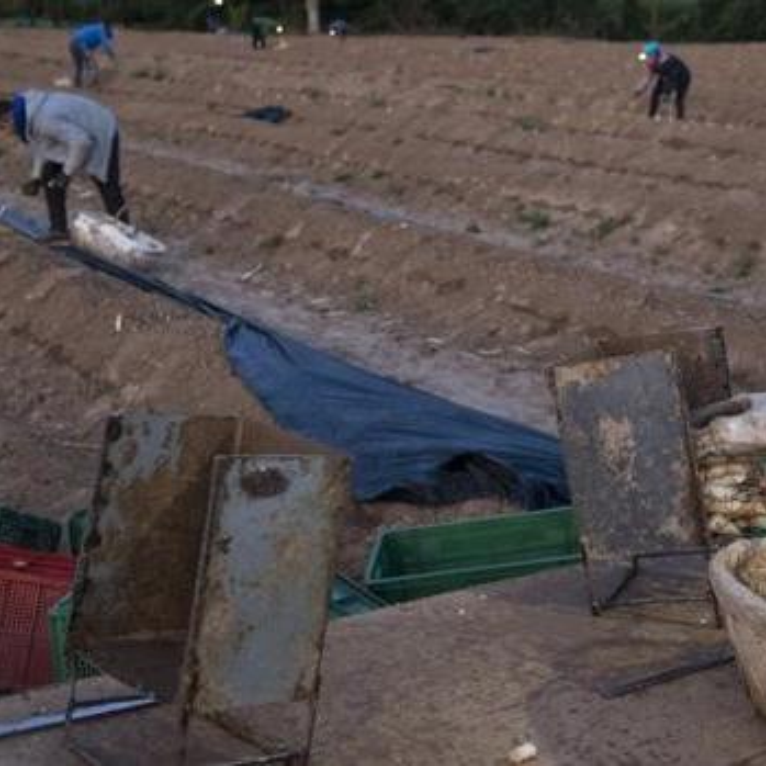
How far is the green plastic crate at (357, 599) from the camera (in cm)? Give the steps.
Endpoints: (330, 602), (384, 602)
Physical size ≈ 17.4 cm
Size in the image = 384 − 330 = 54 px
Focal length ≈ 1500 px
Depth = focal length × physical size / size in the image = 1500 × 17.4 / 54 = 483.3 cm
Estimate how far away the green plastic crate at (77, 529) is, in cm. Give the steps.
Endpoints: (80, 508), (75, 556)
Physical size ≈ 19.7 cm
Size in the image = √((80 − 75)² + (556 − 508)²) = 48 px
Depth = focal length × physical size / size in the image = 1500 × 19.7 / 48 = 615.6 cm
